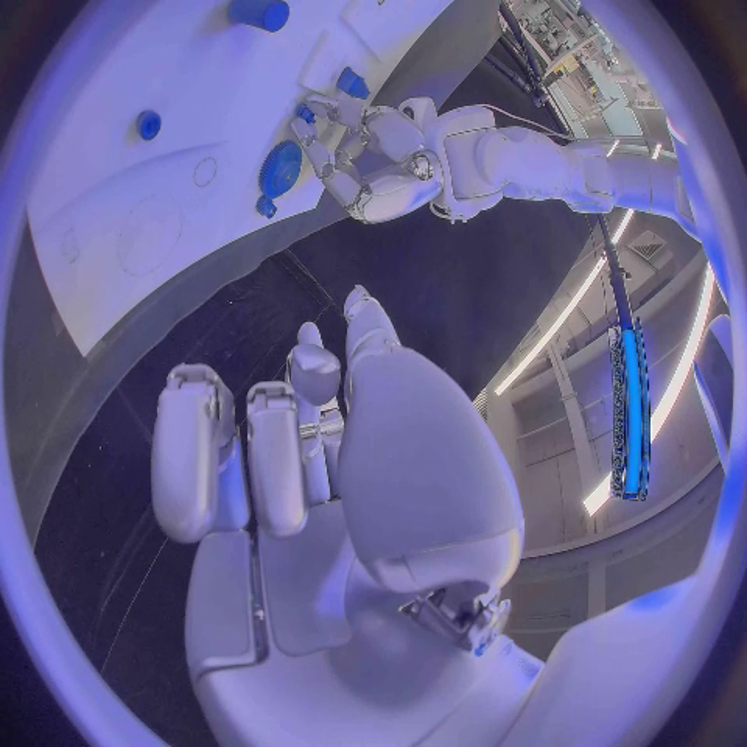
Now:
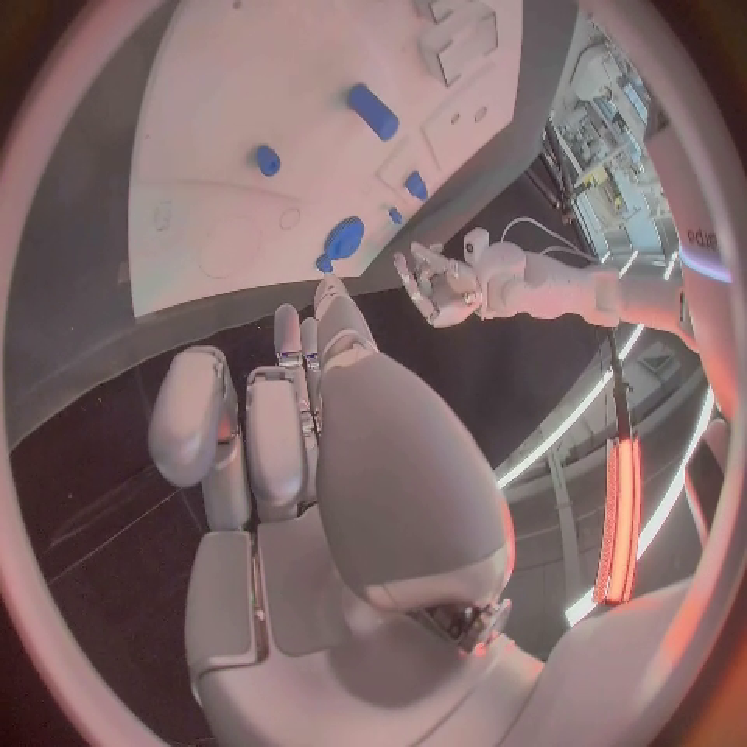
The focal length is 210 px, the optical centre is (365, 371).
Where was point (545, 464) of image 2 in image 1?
[546, 358]
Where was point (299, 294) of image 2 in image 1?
[251, 251]
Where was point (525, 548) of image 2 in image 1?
[534, 443]
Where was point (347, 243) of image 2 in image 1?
[285, 174]
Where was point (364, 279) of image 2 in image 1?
[322, 210]
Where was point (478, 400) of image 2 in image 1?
[470, 306]
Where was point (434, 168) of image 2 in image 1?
[371, 60]
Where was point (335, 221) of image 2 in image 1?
[264, 154]
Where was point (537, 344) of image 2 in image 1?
[524, 238]
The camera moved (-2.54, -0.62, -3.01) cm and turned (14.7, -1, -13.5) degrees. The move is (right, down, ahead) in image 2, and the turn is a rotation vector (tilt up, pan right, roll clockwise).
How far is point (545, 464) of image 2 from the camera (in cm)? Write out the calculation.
In image 1: (546, 358)
Lens distortion: too large to triangulate
Estimated depth ≈ 216.3 cm
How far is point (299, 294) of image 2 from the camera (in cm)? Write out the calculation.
In image 1: (251, 251)
Lens distortion: too large to triangulate
Estimated depth ≈ 33.6 cm
